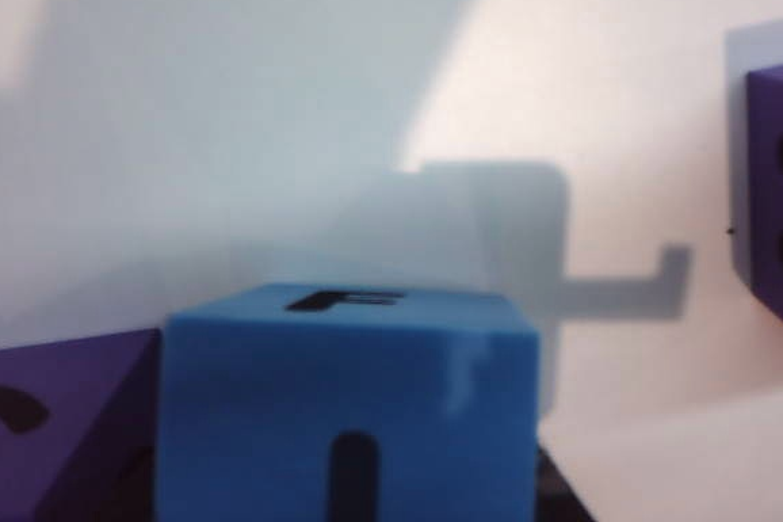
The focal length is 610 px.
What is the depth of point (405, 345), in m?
0.080
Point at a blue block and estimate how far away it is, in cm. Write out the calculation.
Location: (317, 403)
Edge pixels: (160, 403), (535, 403)
Span in pixels = 535 − 160 = 375 px
Real span ≈ 4.8 cm
Distance from the camera = focal length × real span / span in pixels = 610 × 4.8 / 375 = 7.8 cm
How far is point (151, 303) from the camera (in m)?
0.132
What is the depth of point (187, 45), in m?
0.115
